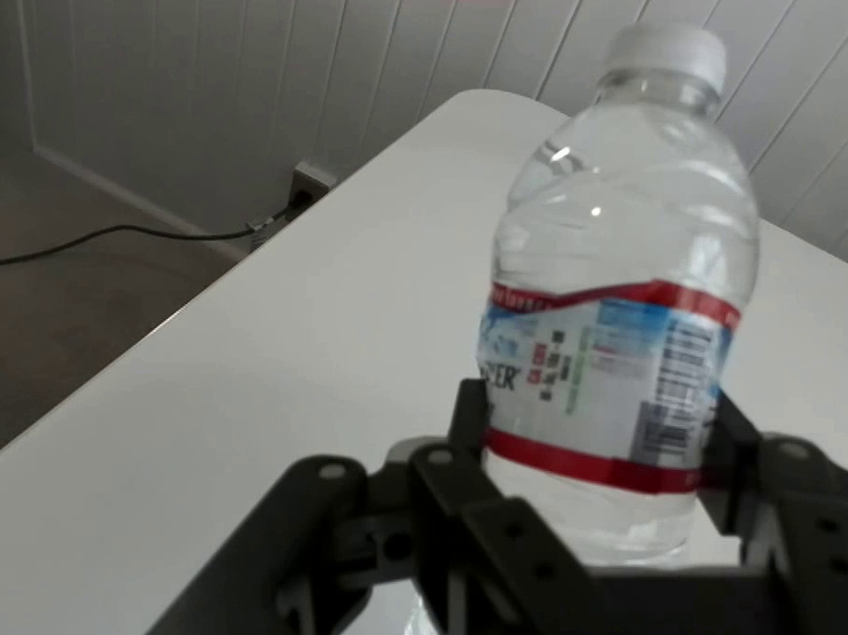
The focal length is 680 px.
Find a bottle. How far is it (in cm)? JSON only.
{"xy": [627, 231], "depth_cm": 14.1}
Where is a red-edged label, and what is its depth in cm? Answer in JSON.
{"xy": [656, 292], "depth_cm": 13.8}
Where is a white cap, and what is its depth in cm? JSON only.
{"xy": [676, 48], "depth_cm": 15.7}
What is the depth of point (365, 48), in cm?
109.1
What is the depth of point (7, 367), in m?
1.106
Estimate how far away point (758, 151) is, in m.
0.998
